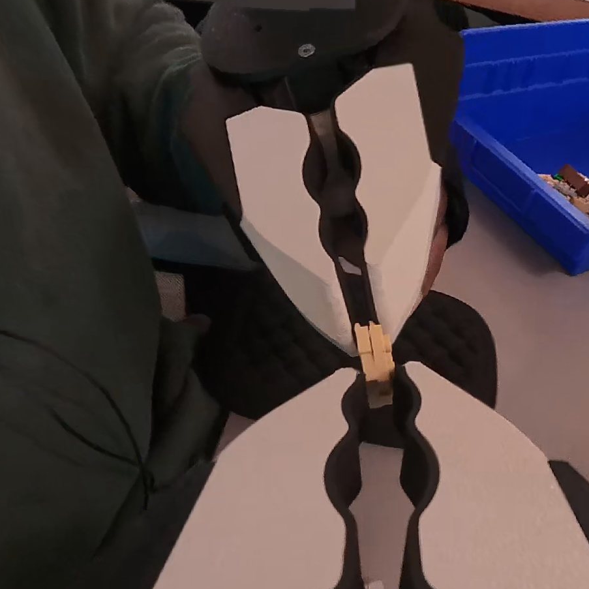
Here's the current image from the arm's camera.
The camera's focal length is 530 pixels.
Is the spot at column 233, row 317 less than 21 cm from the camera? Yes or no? No.
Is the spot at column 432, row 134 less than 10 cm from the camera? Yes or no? No.
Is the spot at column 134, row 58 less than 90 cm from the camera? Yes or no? Yes.
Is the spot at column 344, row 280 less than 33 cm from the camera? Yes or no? Yes.
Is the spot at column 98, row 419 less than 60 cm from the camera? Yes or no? Yes.
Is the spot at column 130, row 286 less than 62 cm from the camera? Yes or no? Yes.
